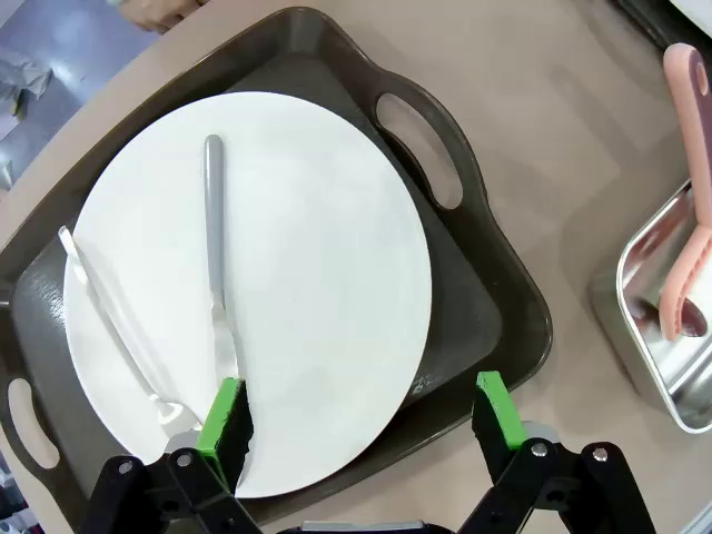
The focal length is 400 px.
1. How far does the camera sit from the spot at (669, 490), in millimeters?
199
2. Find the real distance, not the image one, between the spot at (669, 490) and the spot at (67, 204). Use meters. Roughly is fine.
0.51
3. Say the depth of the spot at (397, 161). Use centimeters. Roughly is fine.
25
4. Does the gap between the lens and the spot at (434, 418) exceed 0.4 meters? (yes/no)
no
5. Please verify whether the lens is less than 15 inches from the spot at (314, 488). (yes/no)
yes
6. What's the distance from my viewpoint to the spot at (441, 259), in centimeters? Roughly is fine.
24
